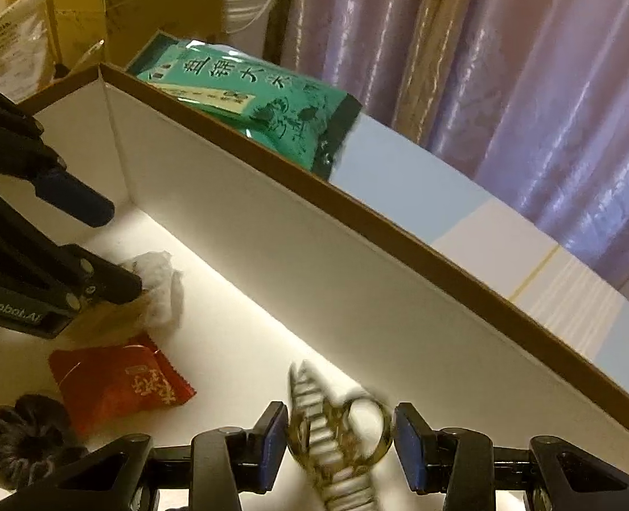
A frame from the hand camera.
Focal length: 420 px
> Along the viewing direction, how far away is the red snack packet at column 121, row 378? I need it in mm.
189
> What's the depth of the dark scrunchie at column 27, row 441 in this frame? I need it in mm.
152
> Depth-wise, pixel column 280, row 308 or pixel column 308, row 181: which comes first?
pixel column 308, row 181
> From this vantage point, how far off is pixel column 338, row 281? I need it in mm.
171
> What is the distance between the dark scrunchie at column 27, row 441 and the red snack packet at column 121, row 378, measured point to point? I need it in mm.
59
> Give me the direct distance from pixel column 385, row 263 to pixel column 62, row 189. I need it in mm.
161
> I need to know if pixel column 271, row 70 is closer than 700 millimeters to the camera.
yes
